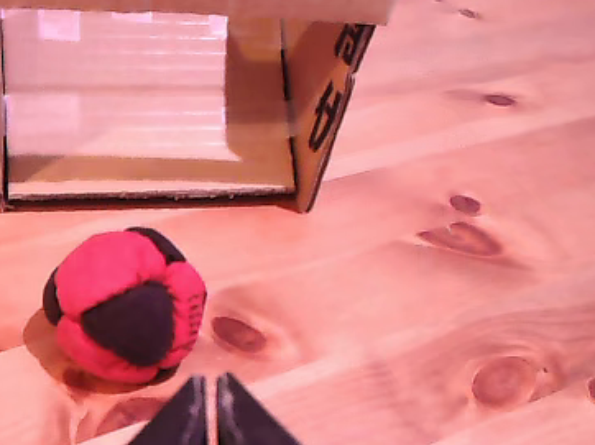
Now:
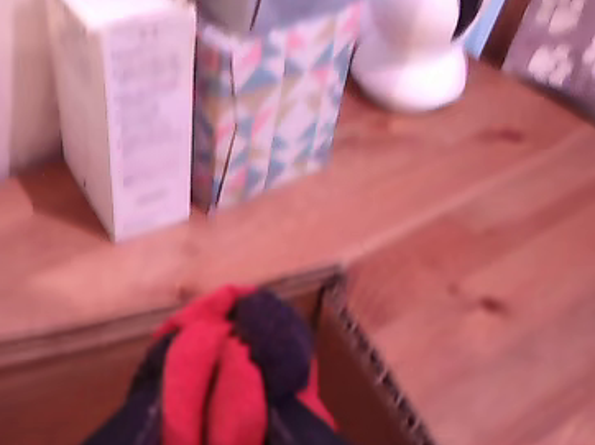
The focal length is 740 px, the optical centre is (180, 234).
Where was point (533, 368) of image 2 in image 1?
[491, 48]
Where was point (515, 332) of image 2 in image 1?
[483, 28]
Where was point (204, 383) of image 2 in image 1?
out of view
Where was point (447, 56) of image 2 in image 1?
out of view
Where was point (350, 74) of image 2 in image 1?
out of view
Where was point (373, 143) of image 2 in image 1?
out of view
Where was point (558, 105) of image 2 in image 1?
out of view
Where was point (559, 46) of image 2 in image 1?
out of view
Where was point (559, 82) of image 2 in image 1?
out of view
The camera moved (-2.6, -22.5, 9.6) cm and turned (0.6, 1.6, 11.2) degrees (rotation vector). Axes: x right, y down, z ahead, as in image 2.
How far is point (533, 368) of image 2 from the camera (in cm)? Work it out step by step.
Match in image 1: (491, 48)
Lens distortion: small
Corrected for the turn = (491, 48) rotated by (-0.6, -1.6, -11.2) degrees = (426, 4)
Shift in y = 4 − 368 = -364 px
Pixels from centre = 4 − 234 = -230 px
Depth = (focal length × move down − pixels from centre × move ahead) ÷ shift = (740 × (-22.5) − (-230) × 9.6) ÷ (-364) = (-16650 − (-2208)) ÷ (-364) = -14442 ÷ (-364) = 39.7 cm
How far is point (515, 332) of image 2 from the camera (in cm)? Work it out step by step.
Match in image 1: (483, 28)
Lens distortion: small
Corrected for the turn = (483, 28) rotated by (-0.6, -1.6, -11.2) degrees = (414, -14)
Shift in y = -14 − 332 = -346 px
Pixels from centre = -14 − 234 = -248 px
Depth = (focal length × move down − pixels from centre × move ahead) ÷ shift = (740 × (-22.5) − (-248) × 9.6) ÷ (-346) = (-16650 − (-2380.8)) ÷ (-346) = -14269.2 ÷ (-346) = 41.2 cm
